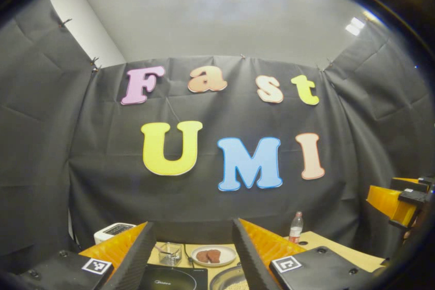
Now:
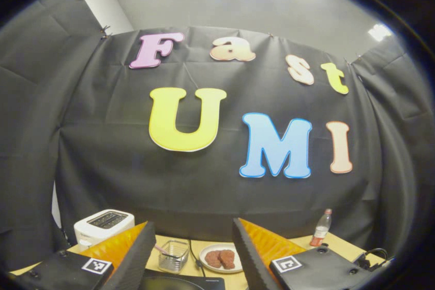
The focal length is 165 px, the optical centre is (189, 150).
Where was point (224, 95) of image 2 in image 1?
[200, 126]
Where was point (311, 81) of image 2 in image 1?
[280, 98]
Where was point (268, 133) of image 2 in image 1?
[240, 153]
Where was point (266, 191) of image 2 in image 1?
[243, 201]
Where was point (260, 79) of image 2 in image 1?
[232, 106]
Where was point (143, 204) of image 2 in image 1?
[144, 218]
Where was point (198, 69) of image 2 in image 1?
[178, 103]
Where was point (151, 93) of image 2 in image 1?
[142, 128]
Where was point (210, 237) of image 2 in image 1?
[201, 241]
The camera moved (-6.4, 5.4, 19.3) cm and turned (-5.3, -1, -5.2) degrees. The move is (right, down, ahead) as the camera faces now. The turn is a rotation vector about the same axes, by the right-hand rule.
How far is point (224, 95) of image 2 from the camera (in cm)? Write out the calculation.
In image 1: (200, 126)
Lens distortion: too large to triangulate
Depth ≈ 75.5 cm
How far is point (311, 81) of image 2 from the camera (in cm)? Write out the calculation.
In image 1: (280, 98)
Lens distortion: too large to triangulate
Depth ≈ 74.2 cm
